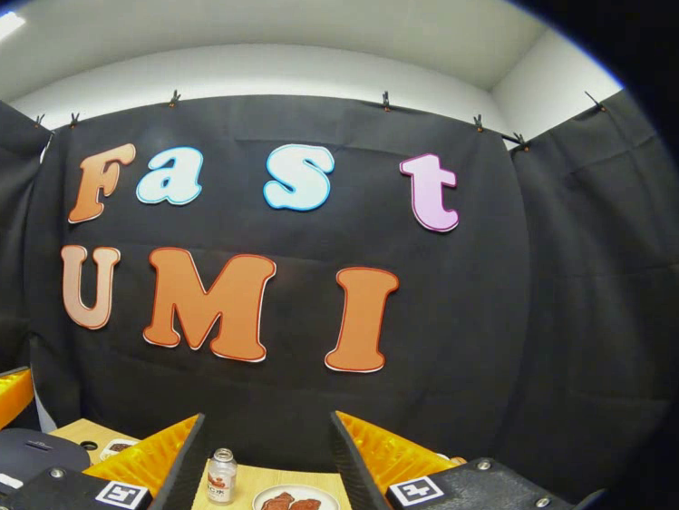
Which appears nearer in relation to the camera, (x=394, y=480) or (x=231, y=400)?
(x=394, y=480)

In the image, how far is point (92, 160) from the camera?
697 mm

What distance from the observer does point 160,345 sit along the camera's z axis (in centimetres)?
61.2

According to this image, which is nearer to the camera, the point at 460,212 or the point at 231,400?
the point at 231,400

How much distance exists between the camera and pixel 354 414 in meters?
0.637

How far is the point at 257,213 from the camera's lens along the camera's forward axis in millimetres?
731

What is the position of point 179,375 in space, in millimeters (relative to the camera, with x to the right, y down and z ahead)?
(-400, 353, 606)

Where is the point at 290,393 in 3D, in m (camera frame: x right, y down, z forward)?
(-0.105, 0.384, 0.632)

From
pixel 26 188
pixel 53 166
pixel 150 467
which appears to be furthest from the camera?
pixel 53 166

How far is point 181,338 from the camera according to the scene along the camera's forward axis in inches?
24.78

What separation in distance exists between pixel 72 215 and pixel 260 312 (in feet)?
2.440

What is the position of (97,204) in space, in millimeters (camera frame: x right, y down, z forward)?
(-734, -213, 666)

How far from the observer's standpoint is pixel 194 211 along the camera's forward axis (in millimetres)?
707

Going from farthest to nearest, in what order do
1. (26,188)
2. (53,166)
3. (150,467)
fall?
(53,166) > (26,188) > (150,467)

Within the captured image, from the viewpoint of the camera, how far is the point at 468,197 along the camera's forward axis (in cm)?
85.6

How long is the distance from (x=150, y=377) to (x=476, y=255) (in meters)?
0.999

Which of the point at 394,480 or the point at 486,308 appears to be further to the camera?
the point at 486,308

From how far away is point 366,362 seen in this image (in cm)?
66.9

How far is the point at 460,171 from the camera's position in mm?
890

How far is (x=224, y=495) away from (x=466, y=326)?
2.422 feet

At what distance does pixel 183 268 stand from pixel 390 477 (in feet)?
2.370

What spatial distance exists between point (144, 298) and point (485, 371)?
981 mm

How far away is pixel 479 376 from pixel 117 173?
130.2 cm
